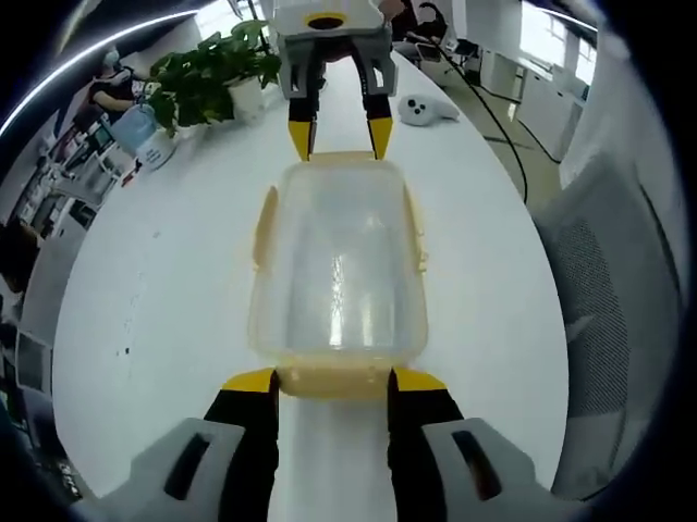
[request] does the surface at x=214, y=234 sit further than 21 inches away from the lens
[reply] no
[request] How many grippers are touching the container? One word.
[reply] Two
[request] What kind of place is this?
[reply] It looks like an indoor office or lab workspace.
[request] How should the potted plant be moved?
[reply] Hold it by the pot and keep it upright so the leaves aren't damaged.
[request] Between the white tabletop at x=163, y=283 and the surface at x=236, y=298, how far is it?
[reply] about 5.7 inches
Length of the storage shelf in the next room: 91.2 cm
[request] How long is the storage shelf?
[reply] The storage shelf is 91.2 cm long.
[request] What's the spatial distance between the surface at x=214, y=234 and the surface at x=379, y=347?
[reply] about 10.3 inches
